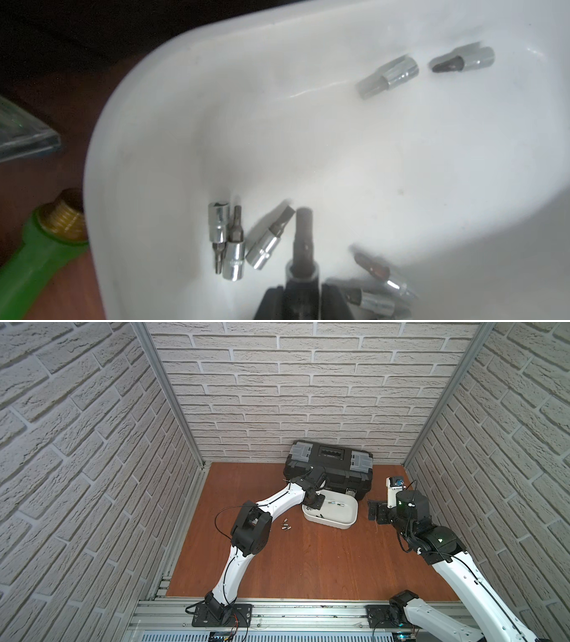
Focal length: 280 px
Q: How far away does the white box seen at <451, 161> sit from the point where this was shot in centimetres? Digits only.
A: 16.3
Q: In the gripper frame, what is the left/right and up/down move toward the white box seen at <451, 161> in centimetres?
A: right 8.5 / up 0.2
